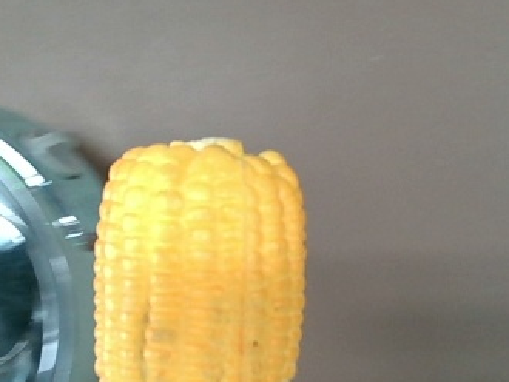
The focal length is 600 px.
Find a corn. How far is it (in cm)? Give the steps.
Location: (201, 228)
Edges: (96, 368), (295, 368)
Apparent size = 295 − 96 = 199 px
Actual size ≈ 4.5 cm
Depth = focal length × actual size ÷ apparent size = 600 × 4.5 ÷ 199 = 13.6 cm
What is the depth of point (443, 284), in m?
0.43
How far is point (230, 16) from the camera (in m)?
0.43
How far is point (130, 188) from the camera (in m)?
0.13
